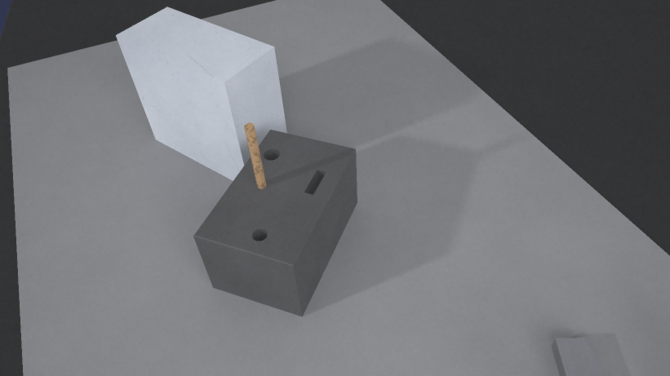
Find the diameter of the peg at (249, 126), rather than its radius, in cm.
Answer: 0.5
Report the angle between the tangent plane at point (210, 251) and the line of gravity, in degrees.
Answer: 0
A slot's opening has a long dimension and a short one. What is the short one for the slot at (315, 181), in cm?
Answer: 0.5
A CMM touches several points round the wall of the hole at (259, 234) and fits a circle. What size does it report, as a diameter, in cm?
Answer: 0.7
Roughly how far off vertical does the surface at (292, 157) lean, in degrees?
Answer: 90
